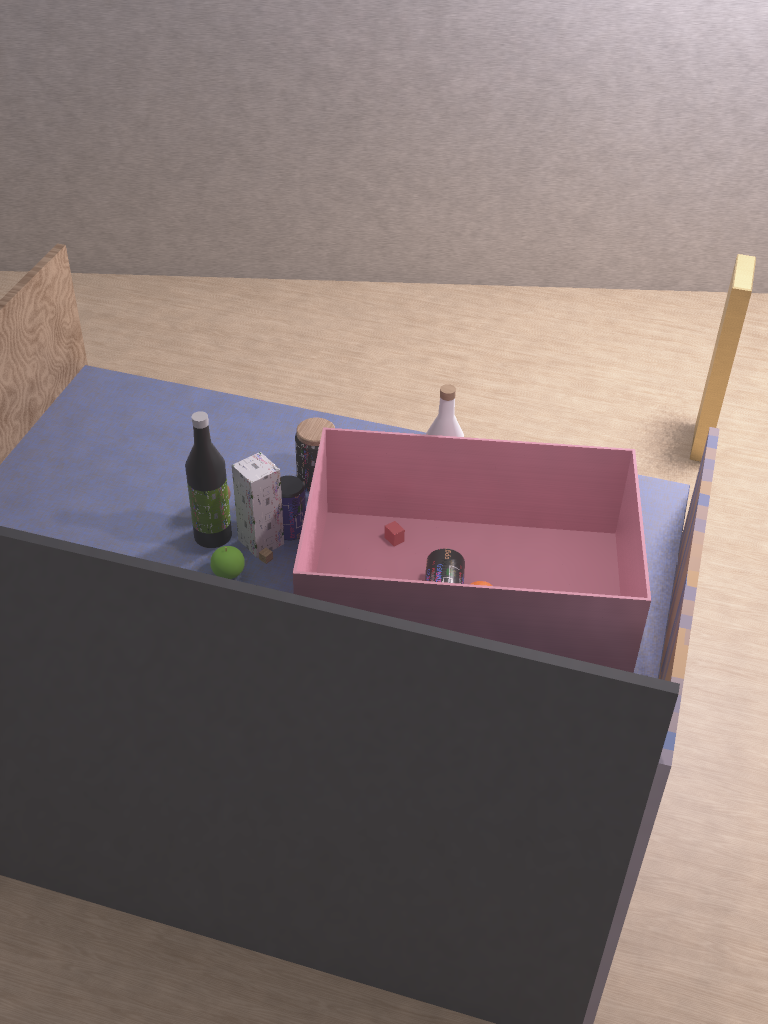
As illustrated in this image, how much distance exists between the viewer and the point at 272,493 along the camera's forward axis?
224.4 cm

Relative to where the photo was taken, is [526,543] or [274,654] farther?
[526,543]

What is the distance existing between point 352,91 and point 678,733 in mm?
2517

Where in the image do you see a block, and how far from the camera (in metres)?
(394, 533), 2.327 metres

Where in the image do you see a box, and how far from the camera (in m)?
[258, 503], 2.233 m

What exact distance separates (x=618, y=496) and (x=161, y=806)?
3.572 feet

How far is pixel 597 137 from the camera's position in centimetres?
427.5

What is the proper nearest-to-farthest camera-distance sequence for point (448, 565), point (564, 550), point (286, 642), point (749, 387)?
point (286, 642) → point (448, 565) → point (564, 550) → point (749, 387)

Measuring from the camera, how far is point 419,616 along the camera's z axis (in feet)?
6.65

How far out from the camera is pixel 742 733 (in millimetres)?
3075

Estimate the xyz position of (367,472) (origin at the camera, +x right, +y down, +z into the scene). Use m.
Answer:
(-0.033, -0.079, 2.338)

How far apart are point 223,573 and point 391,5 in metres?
2.55

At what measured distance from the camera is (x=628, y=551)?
219.8 centimetres

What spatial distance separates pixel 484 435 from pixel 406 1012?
200.6 centimetres

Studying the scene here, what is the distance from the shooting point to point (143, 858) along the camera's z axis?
2.48 meters

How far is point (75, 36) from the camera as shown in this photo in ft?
13.40

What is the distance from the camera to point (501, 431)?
13.136ft

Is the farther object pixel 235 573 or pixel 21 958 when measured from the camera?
pixel 21 958

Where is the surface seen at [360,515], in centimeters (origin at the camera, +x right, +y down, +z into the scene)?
(-4.8, 0.7, 241.5)
